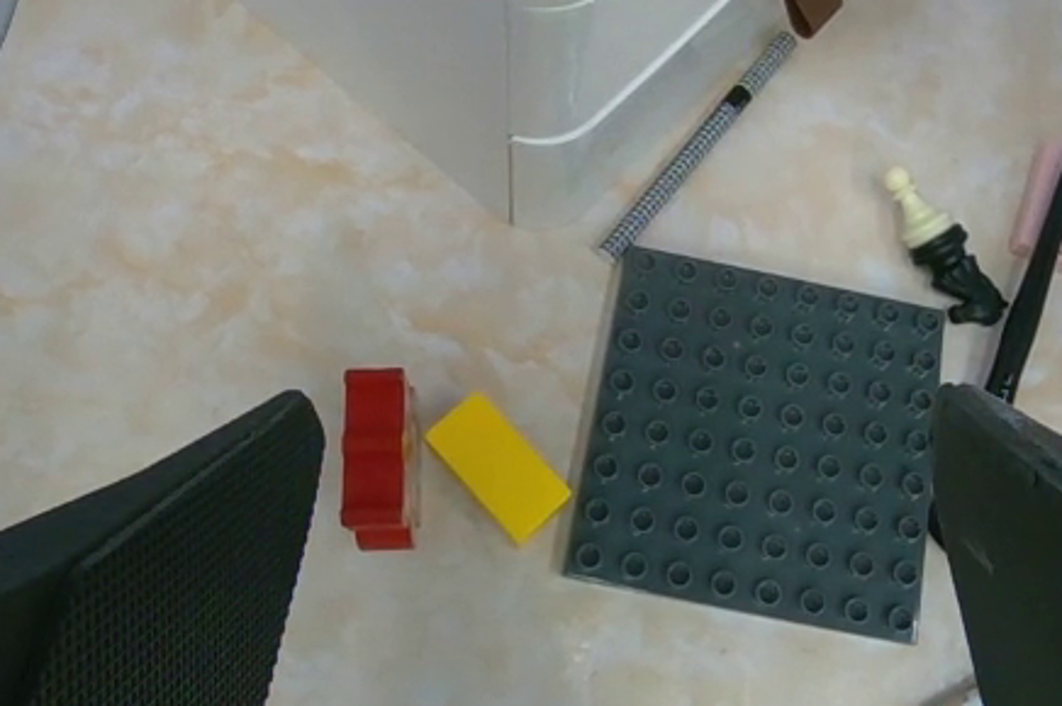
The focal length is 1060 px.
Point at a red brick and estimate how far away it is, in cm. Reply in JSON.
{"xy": [376, 458], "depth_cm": 31.8}
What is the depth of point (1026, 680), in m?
0.113
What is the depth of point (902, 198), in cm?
42.3
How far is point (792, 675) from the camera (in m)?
0.373
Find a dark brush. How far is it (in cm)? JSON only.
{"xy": [1036, 288], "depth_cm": 41.2}
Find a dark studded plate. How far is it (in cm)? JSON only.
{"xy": [768, 434], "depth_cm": 39.1}
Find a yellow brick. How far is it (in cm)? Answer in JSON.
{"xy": [495, 466], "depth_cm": 36.3}
